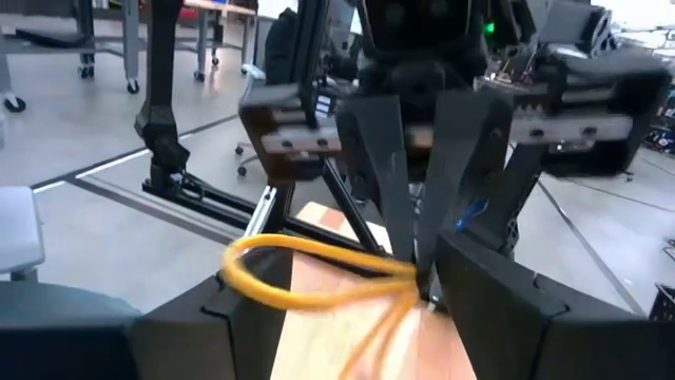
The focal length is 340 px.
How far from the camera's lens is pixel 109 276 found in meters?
1.500

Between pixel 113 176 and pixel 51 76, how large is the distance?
2359mm

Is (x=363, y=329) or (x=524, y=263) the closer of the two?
(x=363, y=329)

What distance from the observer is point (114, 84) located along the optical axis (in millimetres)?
3828

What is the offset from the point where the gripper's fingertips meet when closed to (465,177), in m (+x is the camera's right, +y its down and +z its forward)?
(0.044, -0.023, 0.035)

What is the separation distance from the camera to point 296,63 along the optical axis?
0.442 metres

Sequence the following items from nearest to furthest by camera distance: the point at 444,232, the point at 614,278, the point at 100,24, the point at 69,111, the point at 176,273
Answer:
the point at 444,232
the point at 176,273
the point at 614,278
the point at 69,111
the point at 100,24

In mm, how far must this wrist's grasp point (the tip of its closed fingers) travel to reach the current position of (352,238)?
580

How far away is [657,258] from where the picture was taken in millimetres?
2948

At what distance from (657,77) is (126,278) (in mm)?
1796

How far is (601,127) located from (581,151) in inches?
0.82

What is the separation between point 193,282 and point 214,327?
1.701 metres

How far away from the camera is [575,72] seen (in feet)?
0.466

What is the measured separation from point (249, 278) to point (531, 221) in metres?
3.483

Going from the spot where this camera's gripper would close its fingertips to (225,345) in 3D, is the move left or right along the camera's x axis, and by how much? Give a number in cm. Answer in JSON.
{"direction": "left", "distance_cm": 2.9}

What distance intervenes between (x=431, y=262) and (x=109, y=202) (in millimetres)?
2288

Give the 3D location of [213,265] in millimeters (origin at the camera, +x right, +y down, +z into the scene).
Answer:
(-609, 382, 1704)

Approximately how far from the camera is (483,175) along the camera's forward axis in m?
0.158

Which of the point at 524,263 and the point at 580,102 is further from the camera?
the point at 524,263

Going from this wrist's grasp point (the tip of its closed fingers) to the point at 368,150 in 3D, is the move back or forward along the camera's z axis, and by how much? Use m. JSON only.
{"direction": "forward", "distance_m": 0.036}

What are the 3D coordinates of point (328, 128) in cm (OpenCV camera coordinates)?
(-0.4, -3.2, 18.2)

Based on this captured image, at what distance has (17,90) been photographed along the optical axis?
3.085 m

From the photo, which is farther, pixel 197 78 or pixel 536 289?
pixel 197 78

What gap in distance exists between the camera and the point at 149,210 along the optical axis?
6.498ft

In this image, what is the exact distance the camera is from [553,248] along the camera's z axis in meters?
2.679

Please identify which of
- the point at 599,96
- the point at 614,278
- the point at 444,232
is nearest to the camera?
the point at 444,232

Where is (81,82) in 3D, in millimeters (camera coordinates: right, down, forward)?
(-2731, -1135, 3651)
